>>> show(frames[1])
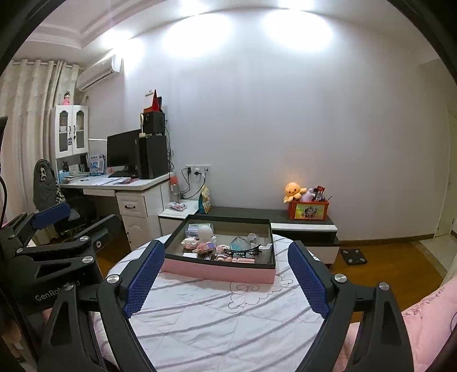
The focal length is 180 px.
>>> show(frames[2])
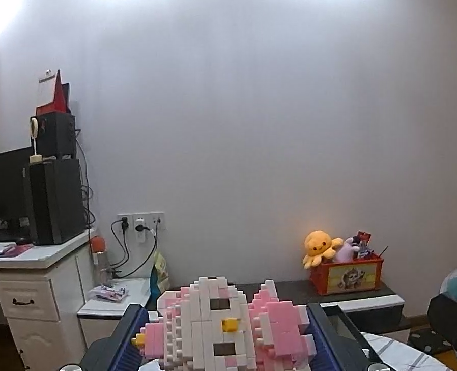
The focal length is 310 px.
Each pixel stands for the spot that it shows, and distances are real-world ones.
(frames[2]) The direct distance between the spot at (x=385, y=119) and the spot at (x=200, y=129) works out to 0.97 meters.
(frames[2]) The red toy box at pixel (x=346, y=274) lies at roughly 1.32 meters from the camera.
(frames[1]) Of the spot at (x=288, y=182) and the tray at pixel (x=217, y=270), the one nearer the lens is the tray at pixel (x=217, y=270).
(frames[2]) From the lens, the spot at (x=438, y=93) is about 1.51 meters away.
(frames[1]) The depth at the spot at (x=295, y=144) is 1.38 meters.
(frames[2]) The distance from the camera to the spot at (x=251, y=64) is 1.48 meters.
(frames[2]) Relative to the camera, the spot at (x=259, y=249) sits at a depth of 1.52 meters.
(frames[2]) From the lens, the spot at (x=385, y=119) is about 1.51 meters away.
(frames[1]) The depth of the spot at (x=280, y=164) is 1.45 meters.
